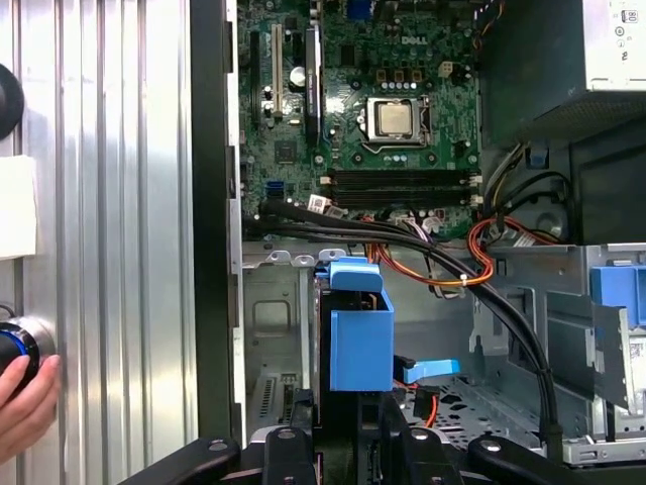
Of the spot at pixel 571,454 and the spot at pixel 447,319, the one farther from the camera is the spot at pixel 447,319.
Seen from the camera, the spot at pixel 551,39 lies at a depth of 30.1 cm.
Of the spot at pixel 446,120 and the spot at pixel 595,392, the one farther from the camera is the spot at pixel 446,120.
